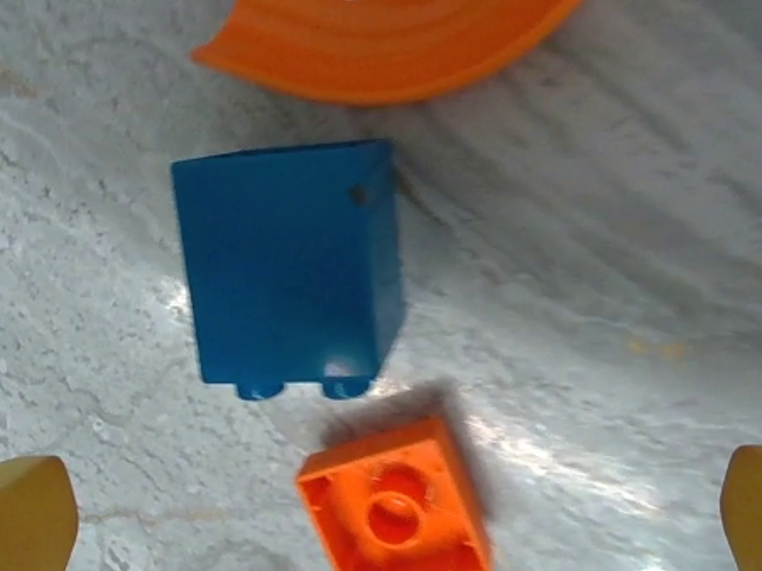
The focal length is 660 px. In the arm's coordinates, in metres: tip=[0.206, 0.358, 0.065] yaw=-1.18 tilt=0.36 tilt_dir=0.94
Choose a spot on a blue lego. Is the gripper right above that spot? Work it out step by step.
Blue lego: pixel (286, 227)
Where the gripper would land: (441, 372)
Gap right in the image ≈ -0.020 m
Gap up in the image ≈ 0.034 m
Image right, in the arm's axes = (cos(yaw), sin(yaw)) = (cos(-1.18), sin(-1.18)) = (0.381, -0.925)
Image up, in the arm's axes = (-sin(yaw), cos(yaw)) = (0.925, 0.381)
Move = gap right × image right + gap up × image up = -0.020 × (0.381, -0.925) + 0.034 × (0.925, 0.381) = (0.024, 0.031) m
Target = tip + move = (0.206, 0.358) + (0.024, 0.031) = (0.230, 0.389) m
Length of the move = √(0.024² + 0.031²) = 0.039 m
Lined up (within 0.02 m)? 0.039 ≥ 0.02, so no
